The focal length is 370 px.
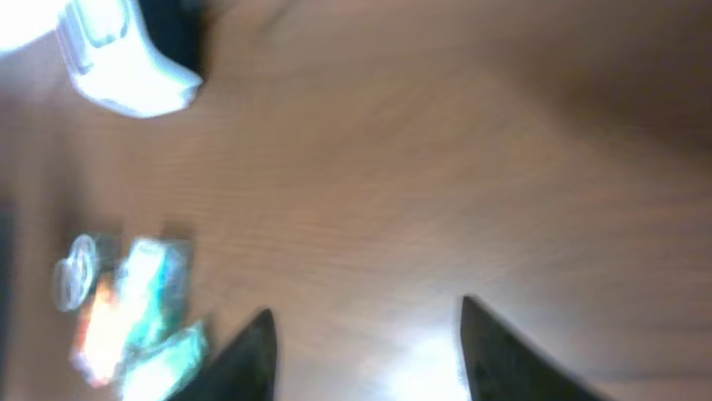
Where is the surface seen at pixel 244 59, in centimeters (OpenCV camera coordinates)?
(-9.0, -11.4, 29.6)

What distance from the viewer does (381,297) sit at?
8.99 inches

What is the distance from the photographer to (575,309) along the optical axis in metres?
0.175

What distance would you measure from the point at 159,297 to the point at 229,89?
186 millimetres

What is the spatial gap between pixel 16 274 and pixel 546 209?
0.706m

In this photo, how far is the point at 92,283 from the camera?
0.378 metres

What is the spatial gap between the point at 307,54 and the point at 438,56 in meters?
0.099

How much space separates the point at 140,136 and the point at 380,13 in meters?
0.281

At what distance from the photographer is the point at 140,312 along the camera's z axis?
1.027 ft

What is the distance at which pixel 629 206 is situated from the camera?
0.164m

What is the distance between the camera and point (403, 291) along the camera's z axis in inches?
8.70

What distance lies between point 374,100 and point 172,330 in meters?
0.263

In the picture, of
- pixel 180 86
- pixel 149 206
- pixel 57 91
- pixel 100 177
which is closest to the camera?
pixel 180 86

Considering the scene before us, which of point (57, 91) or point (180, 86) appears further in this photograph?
point (57, 91)

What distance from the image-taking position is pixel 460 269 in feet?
0.668

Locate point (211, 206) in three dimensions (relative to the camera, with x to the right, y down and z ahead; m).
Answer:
(-0.123, 0.005, 0.315)

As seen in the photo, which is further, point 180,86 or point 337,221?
point 180,86

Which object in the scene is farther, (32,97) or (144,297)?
(32,97)

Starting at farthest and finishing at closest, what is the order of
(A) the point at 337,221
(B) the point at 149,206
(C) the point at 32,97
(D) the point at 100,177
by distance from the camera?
(C) the point at 32,97
(D) the point at 100,177
(B) the point at 149,206
(A) the point at 337,221

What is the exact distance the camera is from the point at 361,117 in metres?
0.238

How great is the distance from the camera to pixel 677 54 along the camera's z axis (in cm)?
15.6

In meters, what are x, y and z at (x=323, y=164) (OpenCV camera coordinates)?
(-0.022, -0.025, 0.253)

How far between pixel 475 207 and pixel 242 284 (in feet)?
0.626
